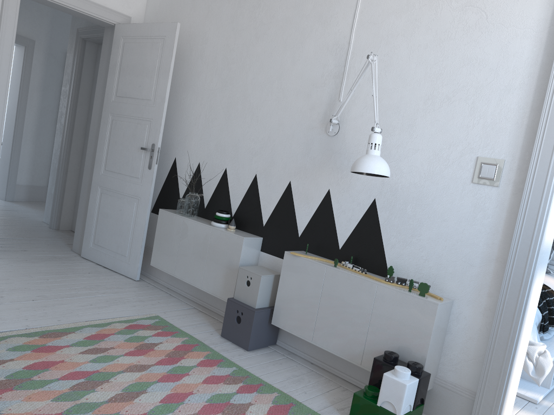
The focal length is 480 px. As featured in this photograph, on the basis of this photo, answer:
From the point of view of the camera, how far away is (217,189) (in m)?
3.56

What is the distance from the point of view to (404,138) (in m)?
2.58

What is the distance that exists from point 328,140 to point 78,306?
6.26 feet

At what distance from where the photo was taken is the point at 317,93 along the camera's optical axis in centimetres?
299

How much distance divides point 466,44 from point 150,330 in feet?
7.72

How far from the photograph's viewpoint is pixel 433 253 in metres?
2.44

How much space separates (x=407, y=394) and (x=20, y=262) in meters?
3.14

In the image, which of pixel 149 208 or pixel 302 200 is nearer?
pixel 302 200

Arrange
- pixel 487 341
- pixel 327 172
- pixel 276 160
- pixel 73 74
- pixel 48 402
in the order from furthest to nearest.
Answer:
1. pixel 73 74
2. pixel 276 160
3. pixel 327 172
4. pixel 487 341
5. pixel 48 402

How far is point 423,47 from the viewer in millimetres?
2535

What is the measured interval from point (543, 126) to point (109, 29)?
362 centimetres

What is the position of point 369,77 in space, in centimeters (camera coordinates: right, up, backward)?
(53, 77, -274)

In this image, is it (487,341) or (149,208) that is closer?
(487,341)

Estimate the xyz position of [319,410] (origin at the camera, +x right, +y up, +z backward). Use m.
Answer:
(0.20, -0.96, -2.30)

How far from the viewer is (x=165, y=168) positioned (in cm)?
401

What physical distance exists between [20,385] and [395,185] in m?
2.02

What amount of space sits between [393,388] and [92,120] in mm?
3519

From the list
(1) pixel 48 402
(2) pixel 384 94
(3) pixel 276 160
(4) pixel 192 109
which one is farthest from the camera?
(4) pixel 192 109

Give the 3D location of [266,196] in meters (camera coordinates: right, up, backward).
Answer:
(-0.07, 0.10, -3.23)

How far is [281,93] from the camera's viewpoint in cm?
319

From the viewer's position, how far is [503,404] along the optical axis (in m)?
2.17

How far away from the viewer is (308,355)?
2.88 metres
